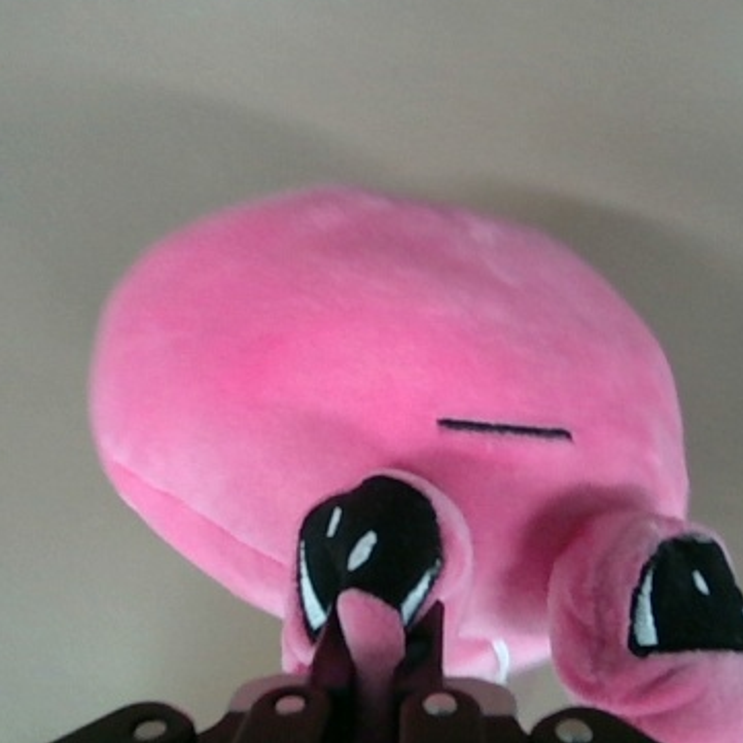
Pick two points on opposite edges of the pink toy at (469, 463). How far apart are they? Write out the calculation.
True size ~ 16.9 cm
Opposite edges: (93, 387), (684, 508)
Size in pixels = sqrt((684 - 93)**2 + (508 - 387)**2) = 603 px
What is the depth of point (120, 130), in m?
0.415
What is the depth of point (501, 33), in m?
0.384
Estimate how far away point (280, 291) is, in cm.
21.5
